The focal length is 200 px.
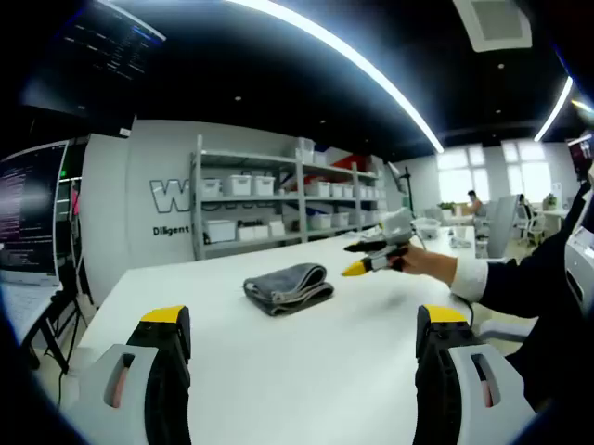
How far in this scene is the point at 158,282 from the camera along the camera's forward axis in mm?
603

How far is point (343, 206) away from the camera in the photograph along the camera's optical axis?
4.486 metres

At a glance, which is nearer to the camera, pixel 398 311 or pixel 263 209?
pixel 398 311

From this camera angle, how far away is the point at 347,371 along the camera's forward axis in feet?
0.666

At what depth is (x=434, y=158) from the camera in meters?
4.884

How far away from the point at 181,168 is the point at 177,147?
319 mm

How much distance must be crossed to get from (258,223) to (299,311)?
280.9 cm

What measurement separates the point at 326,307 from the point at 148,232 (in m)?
2.562

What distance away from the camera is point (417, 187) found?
5.446m

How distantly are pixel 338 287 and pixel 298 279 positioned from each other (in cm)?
14.1

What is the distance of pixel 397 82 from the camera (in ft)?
7.142

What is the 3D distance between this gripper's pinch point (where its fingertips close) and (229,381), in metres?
0.195

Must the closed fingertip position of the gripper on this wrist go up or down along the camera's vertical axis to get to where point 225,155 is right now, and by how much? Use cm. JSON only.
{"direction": "up", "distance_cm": 86.9}

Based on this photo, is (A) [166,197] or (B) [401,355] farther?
(A) [166,197]

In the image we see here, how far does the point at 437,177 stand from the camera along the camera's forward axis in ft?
16.028

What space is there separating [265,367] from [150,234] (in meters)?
2.603

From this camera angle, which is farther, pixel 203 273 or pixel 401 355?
pixel 203 273

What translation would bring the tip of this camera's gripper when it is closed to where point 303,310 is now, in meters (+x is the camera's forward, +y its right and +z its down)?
(0.290, 0.008, 0.146)

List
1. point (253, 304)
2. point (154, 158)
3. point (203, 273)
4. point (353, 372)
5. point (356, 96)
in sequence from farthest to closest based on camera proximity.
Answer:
point (356, 96), point (154, 158), point (203, 273), point (253, 304), point (353, 372)

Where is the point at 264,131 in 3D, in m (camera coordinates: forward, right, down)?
(3.273, -0.662, -1.660)

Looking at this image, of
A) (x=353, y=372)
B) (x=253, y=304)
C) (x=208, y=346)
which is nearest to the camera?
(x=353, y=372)

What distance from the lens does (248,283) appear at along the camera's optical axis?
0.465 metres

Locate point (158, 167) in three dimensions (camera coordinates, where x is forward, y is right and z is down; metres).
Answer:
(2.081, -1.917, -0.747)

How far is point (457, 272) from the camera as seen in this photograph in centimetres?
31.8

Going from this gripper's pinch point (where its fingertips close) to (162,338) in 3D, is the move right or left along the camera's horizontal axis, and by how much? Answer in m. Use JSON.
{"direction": "left", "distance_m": 0.068}

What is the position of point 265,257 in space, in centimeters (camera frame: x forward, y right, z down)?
(109.0, -19.5, 19.4)

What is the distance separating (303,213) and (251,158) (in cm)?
109.7
